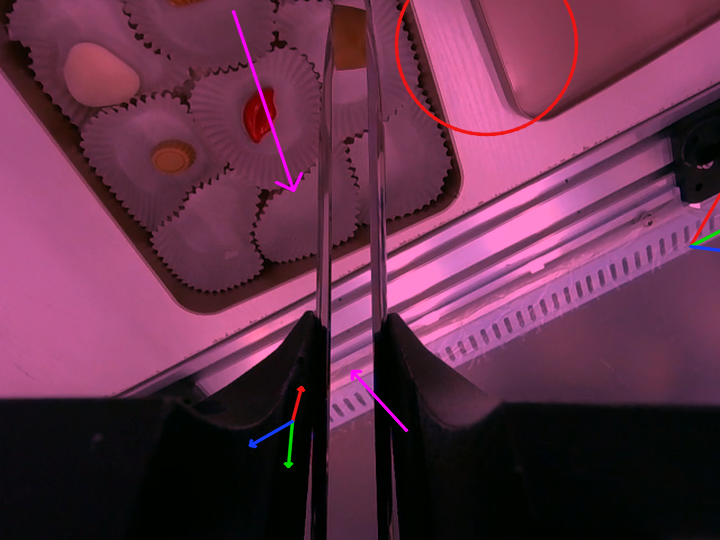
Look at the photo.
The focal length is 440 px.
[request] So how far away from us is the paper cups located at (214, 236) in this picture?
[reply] 290 millimetres
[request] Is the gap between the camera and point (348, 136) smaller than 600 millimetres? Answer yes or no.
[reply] Yes
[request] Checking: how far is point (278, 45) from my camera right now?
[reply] 235 millimetres
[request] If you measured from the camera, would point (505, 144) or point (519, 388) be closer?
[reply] Point (505, 144)
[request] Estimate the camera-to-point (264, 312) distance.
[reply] 336 millimetres
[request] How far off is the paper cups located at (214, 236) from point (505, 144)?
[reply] 208 millimetres
